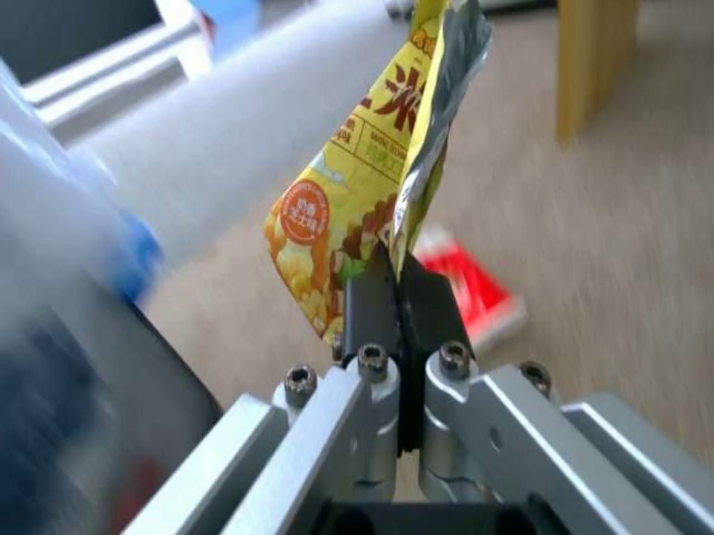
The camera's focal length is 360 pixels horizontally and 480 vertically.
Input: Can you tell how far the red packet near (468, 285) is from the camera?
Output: Roughly 39.7 centimetres.
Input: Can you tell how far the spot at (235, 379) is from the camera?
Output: Roughly 48.9 centimetres.
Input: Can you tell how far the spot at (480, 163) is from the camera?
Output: Roughly 65.3 centimetres.
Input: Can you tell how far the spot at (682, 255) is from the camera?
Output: Roughly 39.5 centimetres.
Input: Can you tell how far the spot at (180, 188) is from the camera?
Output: Roughly 108.6 centimetres.
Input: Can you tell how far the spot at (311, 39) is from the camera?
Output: Roughly 218.5 centimetres.
